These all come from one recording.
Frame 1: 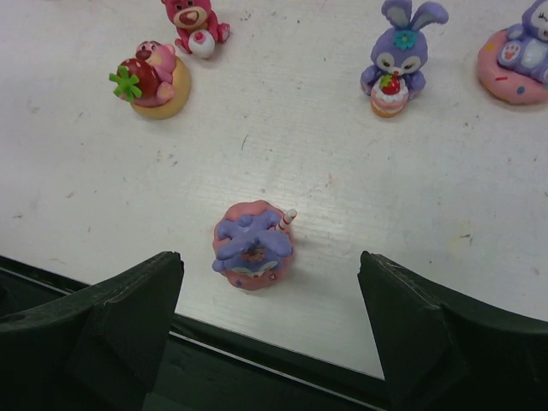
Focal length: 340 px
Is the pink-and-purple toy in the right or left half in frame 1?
Right.
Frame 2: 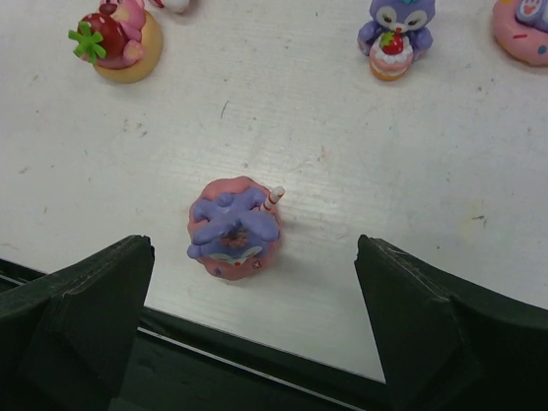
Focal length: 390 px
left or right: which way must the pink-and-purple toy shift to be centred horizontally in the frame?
Left.
